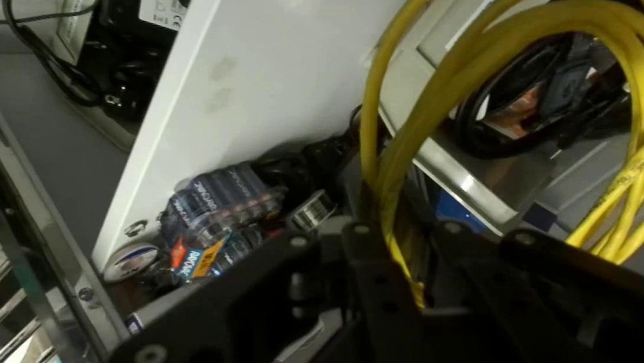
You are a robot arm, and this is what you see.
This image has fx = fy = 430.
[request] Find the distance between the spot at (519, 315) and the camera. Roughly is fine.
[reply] approximately 3 inches
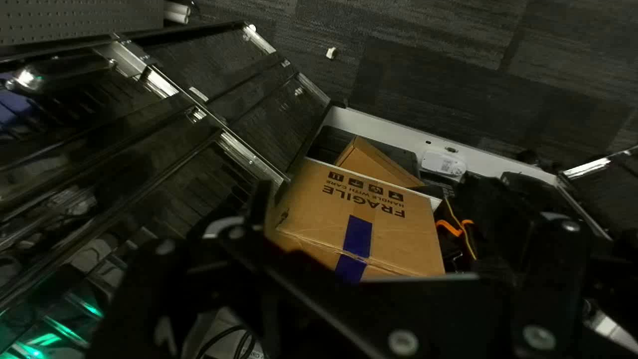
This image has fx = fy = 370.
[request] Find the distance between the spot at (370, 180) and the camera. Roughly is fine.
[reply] approximately 34 inches
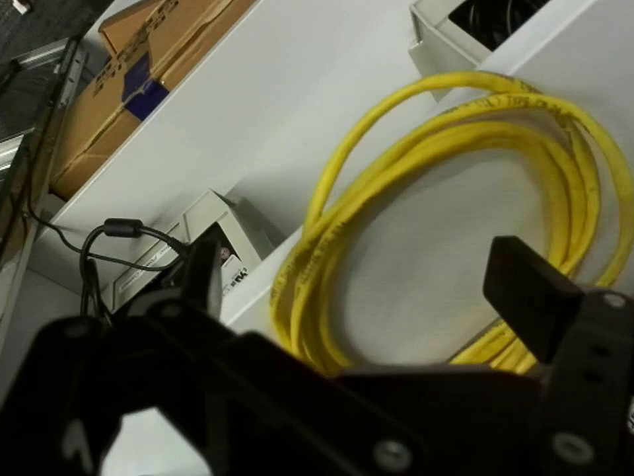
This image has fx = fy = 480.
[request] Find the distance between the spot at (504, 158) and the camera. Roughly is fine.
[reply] approximately 9 inches
